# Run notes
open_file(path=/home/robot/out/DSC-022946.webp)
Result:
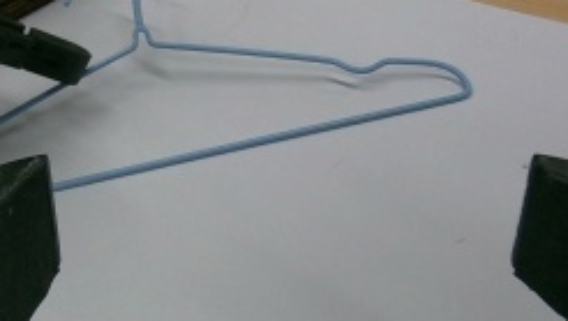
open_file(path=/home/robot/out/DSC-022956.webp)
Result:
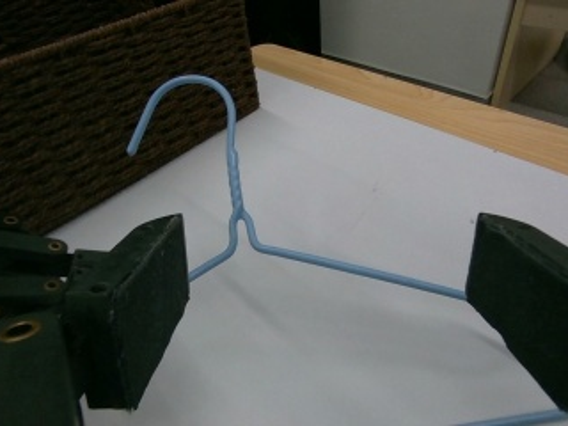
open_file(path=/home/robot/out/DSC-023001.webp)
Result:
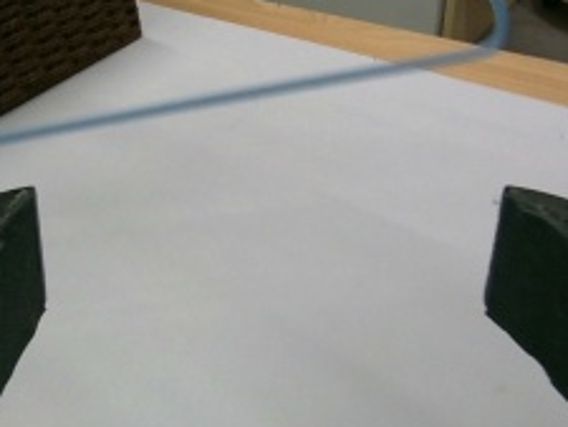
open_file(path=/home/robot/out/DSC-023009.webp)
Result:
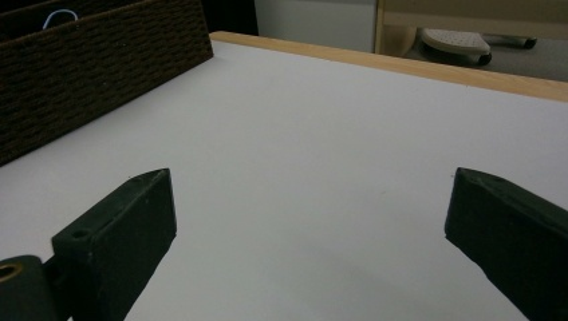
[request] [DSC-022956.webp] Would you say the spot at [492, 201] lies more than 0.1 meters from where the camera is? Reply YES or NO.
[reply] YES
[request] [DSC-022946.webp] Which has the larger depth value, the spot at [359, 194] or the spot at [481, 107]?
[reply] spot at [481, 107]
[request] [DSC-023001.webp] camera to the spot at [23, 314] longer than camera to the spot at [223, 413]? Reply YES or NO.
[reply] NO
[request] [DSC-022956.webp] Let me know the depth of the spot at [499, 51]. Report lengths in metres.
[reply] 1.210
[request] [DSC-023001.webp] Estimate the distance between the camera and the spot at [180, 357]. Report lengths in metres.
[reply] 0.258
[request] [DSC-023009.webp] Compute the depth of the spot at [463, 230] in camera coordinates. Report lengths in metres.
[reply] 0.085
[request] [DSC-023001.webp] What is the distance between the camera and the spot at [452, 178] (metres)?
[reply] 0.340
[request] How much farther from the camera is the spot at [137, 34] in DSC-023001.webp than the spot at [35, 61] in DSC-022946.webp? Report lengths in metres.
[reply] 0.224
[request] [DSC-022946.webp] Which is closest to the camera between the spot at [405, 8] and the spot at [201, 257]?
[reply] spot at [201, 257]
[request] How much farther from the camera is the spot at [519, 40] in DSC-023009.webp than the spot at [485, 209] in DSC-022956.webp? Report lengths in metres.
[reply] 1.473
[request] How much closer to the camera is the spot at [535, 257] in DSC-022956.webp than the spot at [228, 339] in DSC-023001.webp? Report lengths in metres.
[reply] 0.187
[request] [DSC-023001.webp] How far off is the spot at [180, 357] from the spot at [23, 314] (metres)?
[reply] 0.180
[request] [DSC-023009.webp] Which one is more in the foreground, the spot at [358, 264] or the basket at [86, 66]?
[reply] spot at [358, 264]
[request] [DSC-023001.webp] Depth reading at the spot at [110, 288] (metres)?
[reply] 0.290
